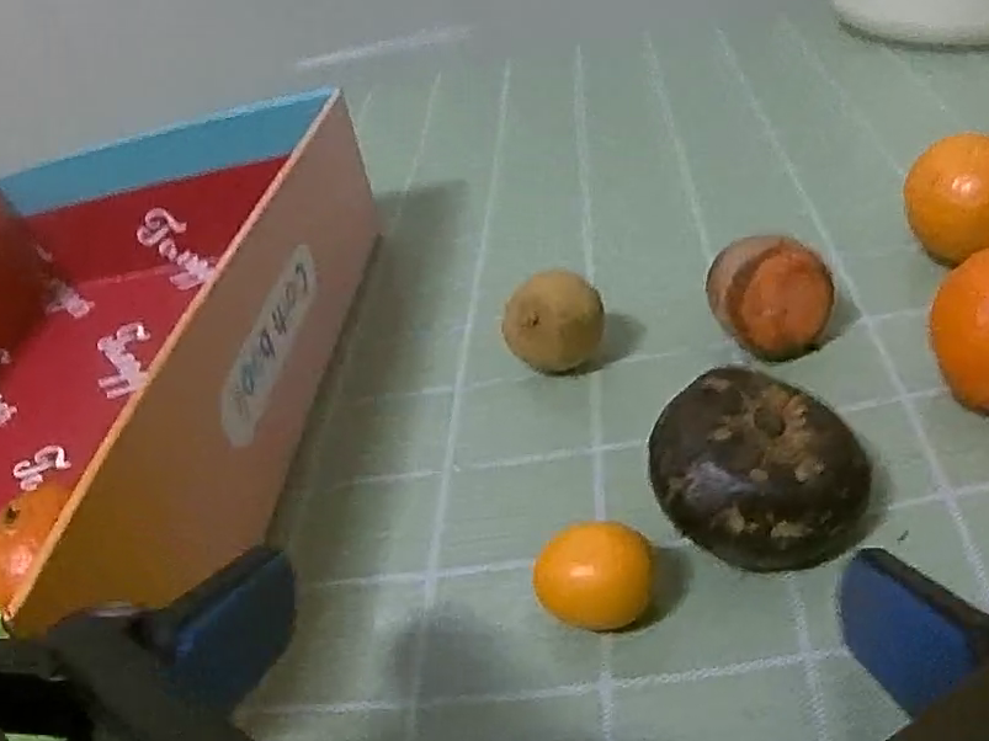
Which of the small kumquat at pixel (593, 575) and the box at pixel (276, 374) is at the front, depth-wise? The small kumquat.
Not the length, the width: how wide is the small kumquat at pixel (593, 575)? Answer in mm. About 23 mm across.
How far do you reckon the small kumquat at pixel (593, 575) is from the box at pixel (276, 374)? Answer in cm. Somewhere around 10.7 cm.
